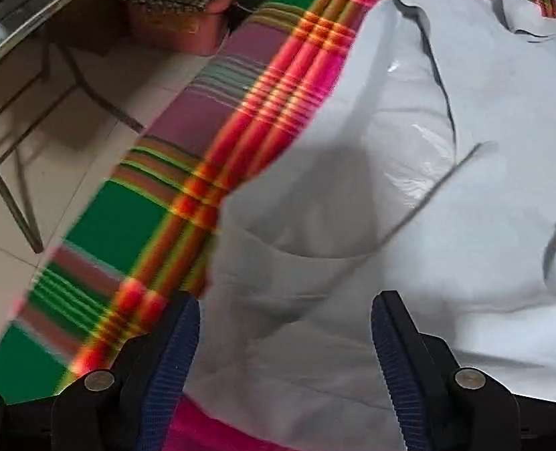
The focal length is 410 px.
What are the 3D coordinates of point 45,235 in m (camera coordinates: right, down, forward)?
(-0.529, 0.032, 0.837)

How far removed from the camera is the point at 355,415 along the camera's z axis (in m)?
0.139

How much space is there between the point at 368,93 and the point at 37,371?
20.8 centimetres

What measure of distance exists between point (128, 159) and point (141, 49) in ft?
3.692

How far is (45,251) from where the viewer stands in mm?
818

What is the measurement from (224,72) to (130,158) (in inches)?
2.86

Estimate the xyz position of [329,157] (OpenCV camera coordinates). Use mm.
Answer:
(24, -32, 192)

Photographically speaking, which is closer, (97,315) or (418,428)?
(418,428)

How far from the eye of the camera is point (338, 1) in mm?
260

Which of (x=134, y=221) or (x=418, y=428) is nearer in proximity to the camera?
(x=418, y=428)

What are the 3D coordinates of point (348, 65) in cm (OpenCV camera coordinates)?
(4.1, -9.3, 22.5)

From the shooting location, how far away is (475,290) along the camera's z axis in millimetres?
174

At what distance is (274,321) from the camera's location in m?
0.152

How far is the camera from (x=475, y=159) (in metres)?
0.205

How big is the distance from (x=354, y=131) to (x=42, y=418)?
7.09 inches

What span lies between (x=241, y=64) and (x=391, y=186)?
10.6cm

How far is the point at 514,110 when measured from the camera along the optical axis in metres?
0.240

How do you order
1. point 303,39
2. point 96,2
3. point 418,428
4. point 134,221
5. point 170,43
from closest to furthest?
point 418,428, point 134,221, point 303,39, point 96,2, point 170,43

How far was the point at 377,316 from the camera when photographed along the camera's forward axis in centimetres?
11.1

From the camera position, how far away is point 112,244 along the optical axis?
6.25 inches

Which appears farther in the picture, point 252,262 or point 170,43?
point 170,43

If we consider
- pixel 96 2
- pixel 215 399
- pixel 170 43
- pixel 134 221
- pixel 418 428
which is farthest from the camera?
pixel 170 43

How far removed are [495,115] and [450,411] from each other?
0.723 feet
